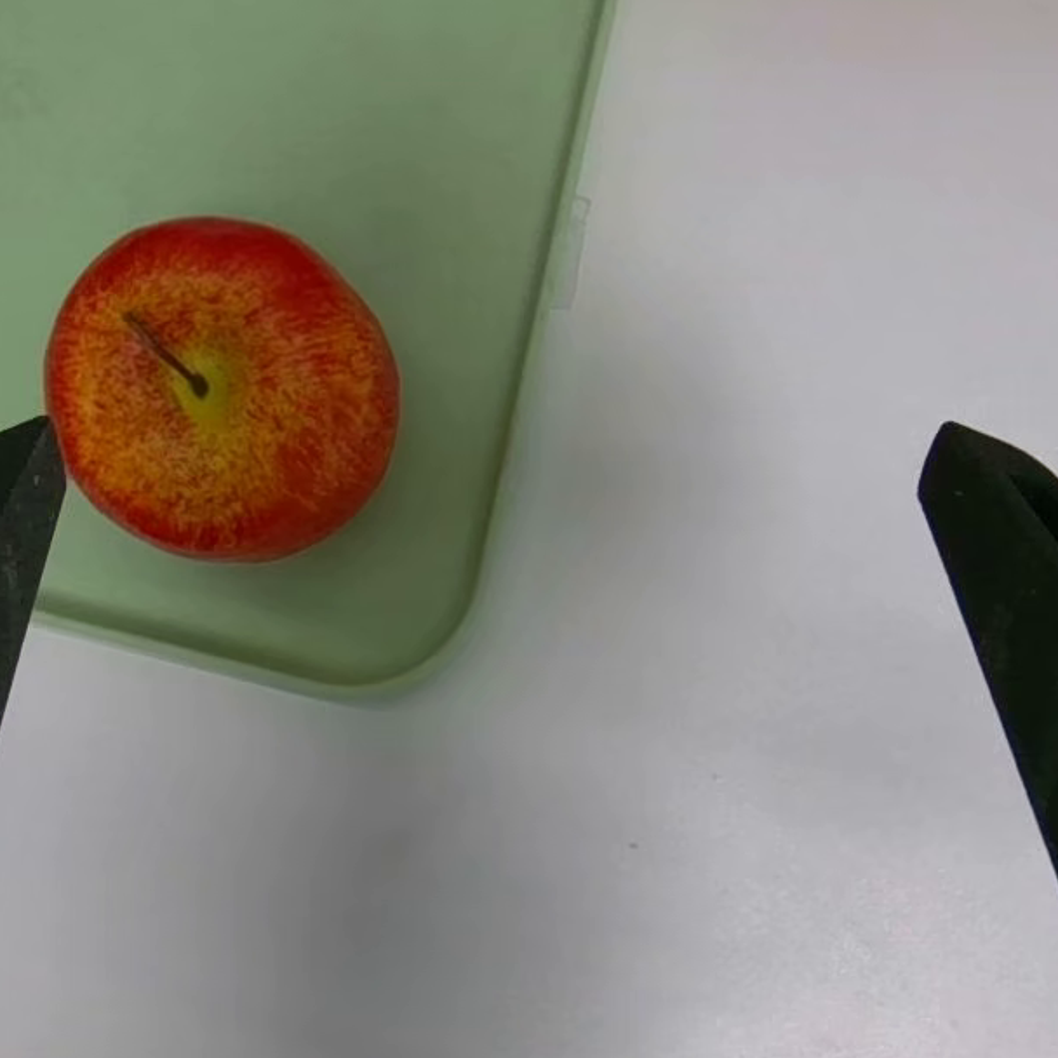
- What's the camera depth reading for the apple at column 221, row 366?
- Roughly 0.240m from the viewpoint.
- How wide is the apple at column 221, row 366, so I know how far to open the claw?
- Around 0.077m, I'd say.
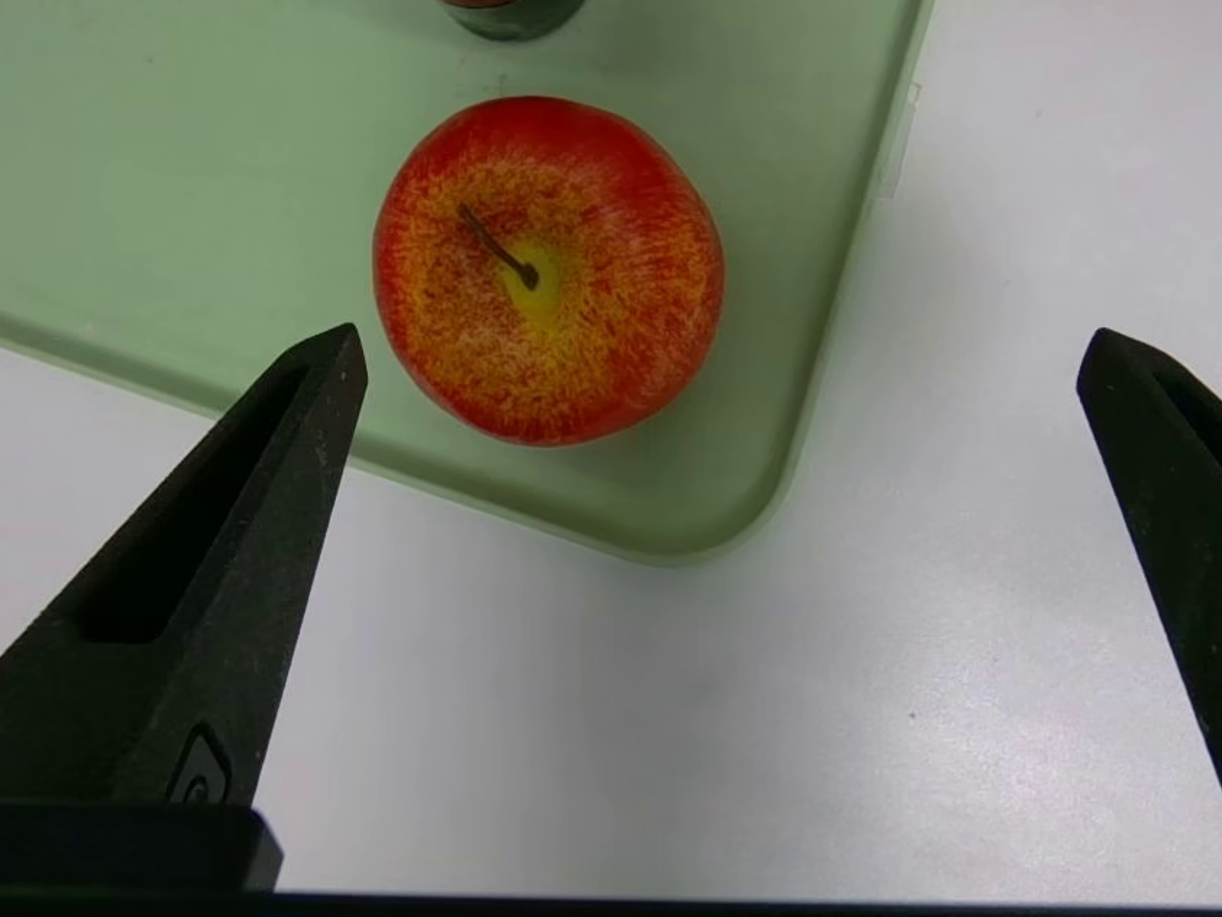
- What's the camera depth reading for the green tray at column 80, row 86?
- Roughly 0.293m from the viewpoint.
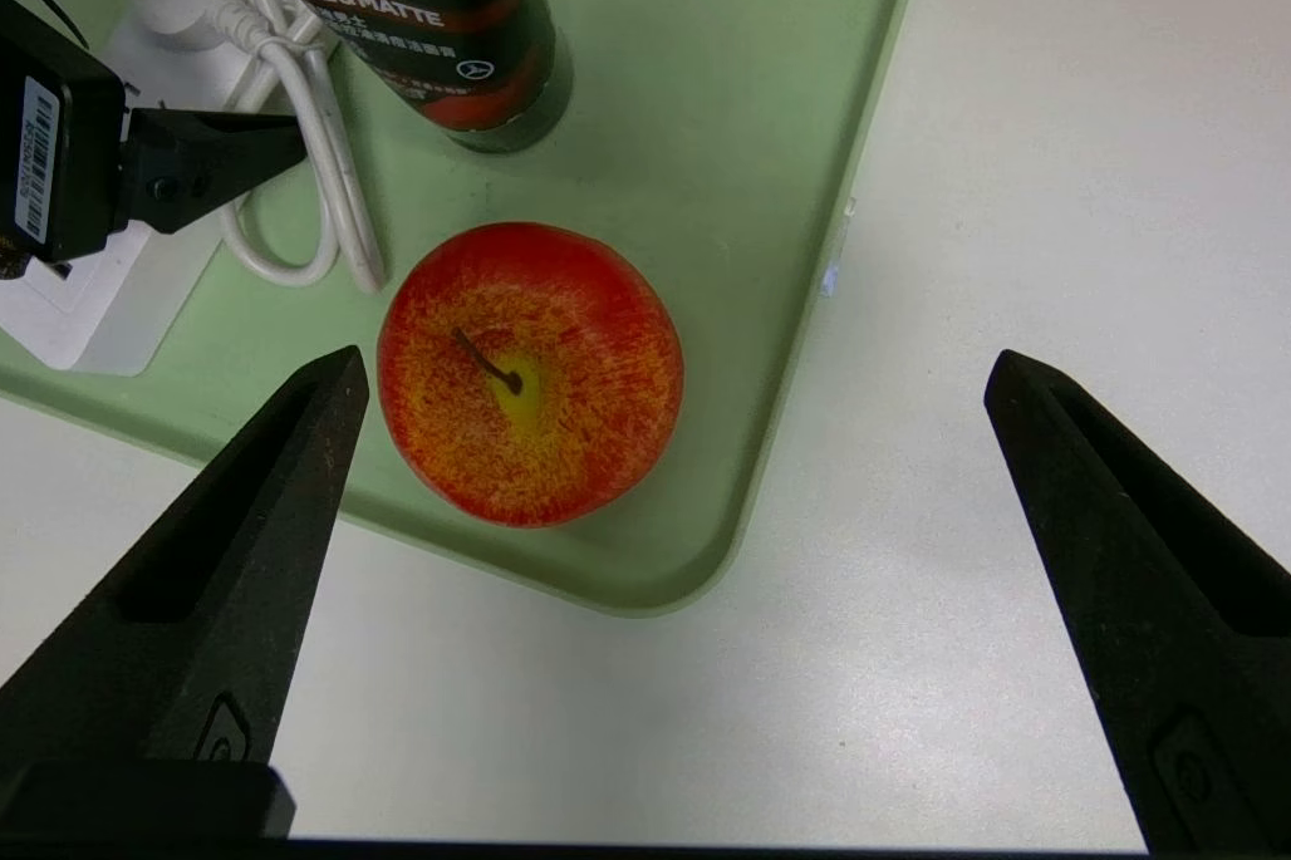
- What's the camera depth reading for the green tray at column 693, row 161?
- Roughly 0.249m from the viewpoint.
